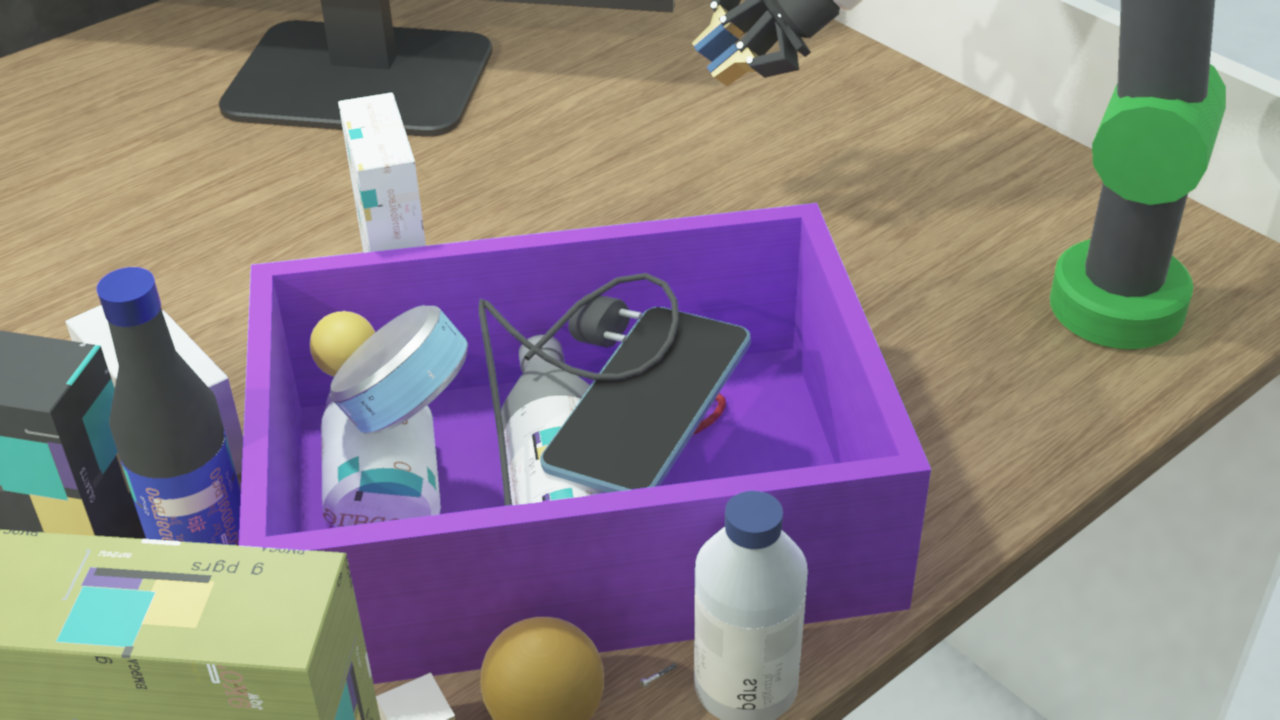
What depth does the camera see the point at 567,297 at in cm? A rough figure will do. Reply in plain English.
Somewhere near 106 centimetres.

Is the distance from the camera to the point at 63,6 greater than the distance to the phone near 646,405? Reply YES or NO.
YES

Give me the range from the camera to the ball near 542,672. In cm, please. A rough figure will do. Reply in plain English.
Its depth is about 84 centimetres.

